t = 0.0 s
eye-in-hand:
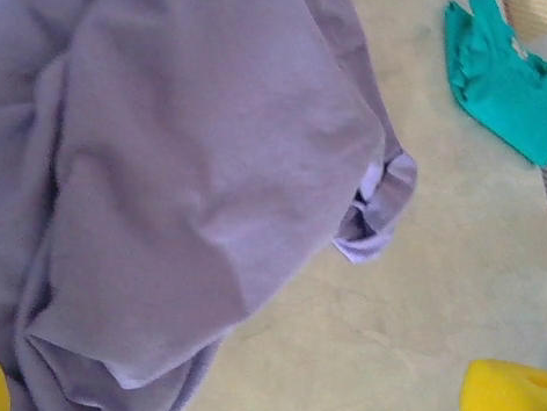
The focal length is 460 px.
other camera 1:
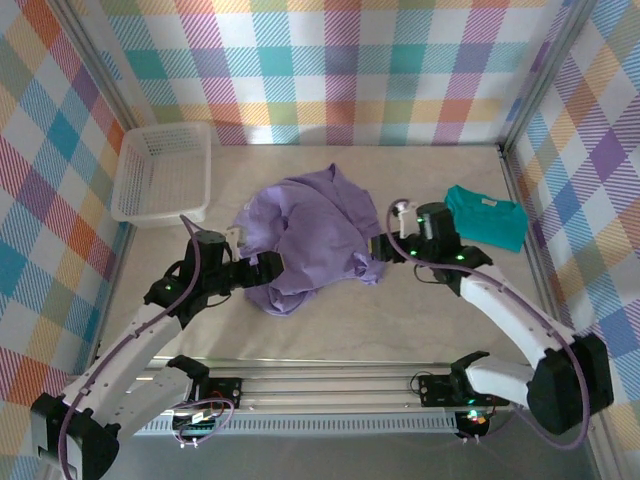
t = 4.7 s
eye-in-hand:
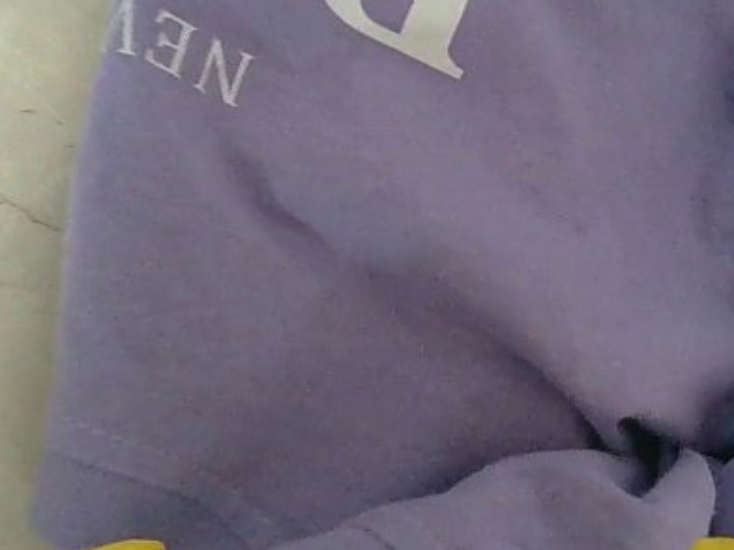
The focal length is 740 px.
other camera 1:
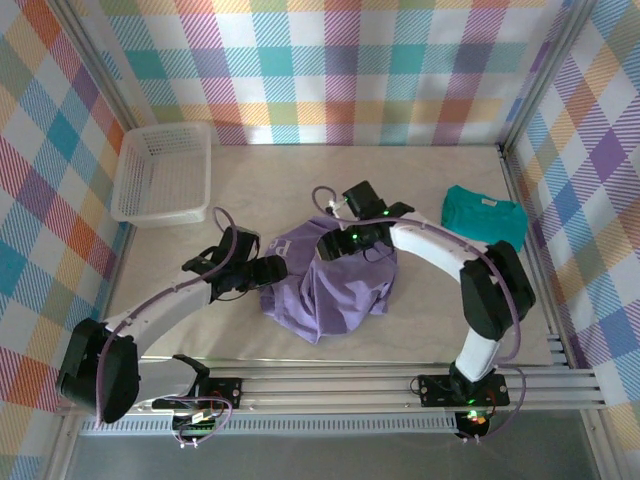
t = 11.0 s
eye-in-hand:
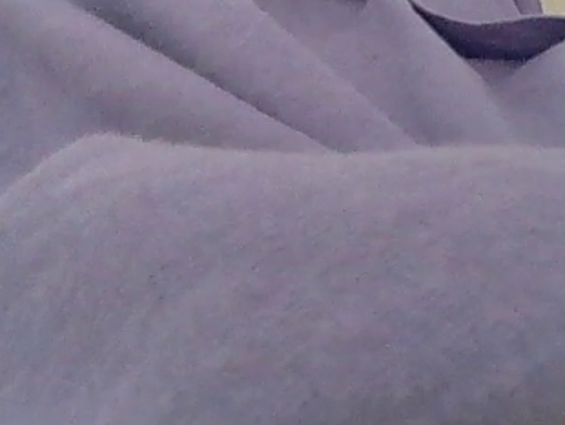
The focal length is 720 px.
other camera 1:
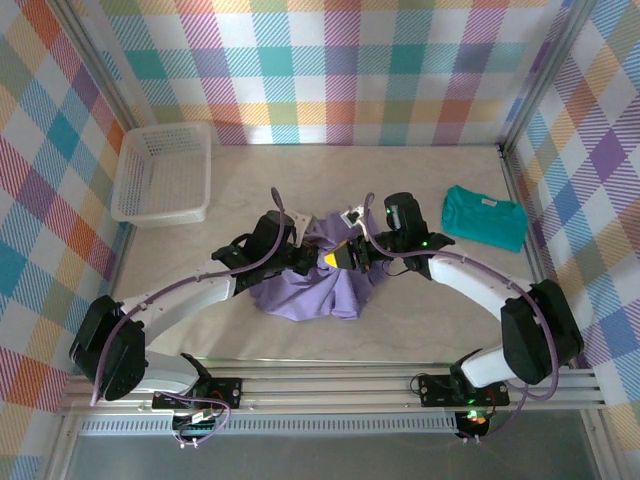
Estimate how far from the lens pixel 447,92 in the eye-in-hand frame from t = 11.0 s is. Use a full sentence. Looking through the camera, pixel 447,92 in the eye-in-hand frame from t = 11.0 s is about 244 millimeters away.
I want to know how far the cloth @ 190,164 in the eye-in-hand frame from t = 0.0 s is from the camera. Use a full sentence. Measured from the camera, the cloth @ 190,164 in the eye-in-hand frame from t = 0.0 s is 231 millimeters away.
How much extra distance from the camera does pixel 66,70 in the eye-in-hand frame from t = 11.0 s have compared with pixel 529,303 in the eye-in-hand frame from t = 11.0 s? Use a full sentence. The difference in camera distance, pixel 66,70 in the eye-in-hand frame from t = 11.0 s minus pixel 529,303 in the eye-in-hand frame from t = 11.0 s, is 136 millimeters.
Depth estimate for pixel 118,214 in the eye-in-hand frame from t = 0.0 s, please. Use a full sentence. Seen from the camera, pixel 118,214 in the eye-in-hand frame from t = 0.0 s lies at a depth of 205 millimeters.
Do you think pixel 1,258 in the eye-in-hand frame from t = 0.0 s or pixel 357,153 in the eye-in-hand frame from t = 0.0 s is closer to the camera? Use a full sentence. Of pixel 1,258 in the eye-in-hand frame from t = 0.0 s and pixel 357,153 in the eye-in-hand frame from t = 0.0 s, nearest the camera position is pixel 1,258 in the eye-in-hand frame from t = 0.0 s.
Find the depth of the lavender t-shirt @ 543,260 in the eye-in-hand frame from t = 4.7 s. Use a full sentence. The distance between the lens and the lavender t-shirt @ 543,260 in the eye-in-hand frame from t = 4.7 s is 152 millimeters.
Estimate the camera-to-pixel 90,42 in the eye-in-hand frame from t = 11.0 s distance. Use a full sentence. In camera coordinates, pixel 90,42 in the eye-in-hand frame from t = 11.0 s has a depth of 202 millimeters.
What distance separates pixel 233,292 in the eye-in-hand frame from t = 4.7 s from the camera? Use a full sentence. The distance between the lens and pixel 233,292 in the eye-in-hand frame from t = 4.7 s is 144 millimeters.
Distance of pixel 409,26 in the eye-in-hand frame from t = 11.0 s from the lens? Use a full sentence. From where the picture was taken, pixel 409,26 in the eye-in-hand frame from t = 11.0 s is about 252 millimeters away.
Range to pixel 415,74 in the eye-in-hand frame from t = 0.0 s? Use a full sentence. From the lens, pixel 415,74 in the eye-in-hand frame from t = 0.0 s is about 504 millimeters away.
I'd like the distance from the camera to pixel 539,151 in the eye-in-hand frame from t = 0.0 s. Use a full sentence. The distance from the camera to pixel 539,151 in the eye-in-hand frame from t = 0.0 s is 638 millimeters.
